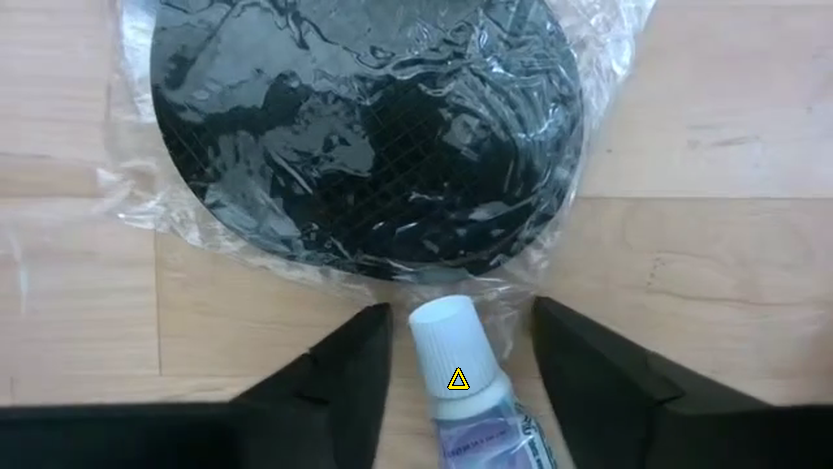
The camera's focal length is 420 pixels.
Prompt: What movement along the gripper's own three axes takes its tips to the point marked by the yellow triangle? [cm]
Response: left by 0.2 cm, down by 0.2 cm, back by 2.4 cm

